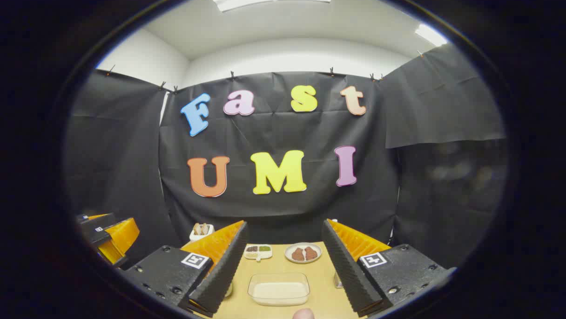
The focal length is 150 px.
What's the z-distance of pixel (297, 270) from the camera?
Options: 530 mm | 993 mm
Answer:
530 mm
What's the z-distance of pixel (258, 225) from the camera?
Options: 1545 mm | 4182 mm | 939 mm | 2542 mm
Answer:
939 mm
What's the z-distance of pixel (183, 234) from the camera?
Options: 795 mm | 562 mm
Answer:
795 mm
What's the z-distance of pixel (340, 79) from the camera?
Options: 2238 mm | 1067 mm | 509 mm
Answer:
1067 mm
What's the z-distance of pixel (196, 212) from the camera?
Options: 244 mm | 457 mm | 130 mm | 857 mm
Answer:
857 mm
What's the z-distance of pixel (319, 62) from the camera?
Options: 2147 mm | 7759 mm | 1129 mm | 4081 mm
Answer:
1129 mm
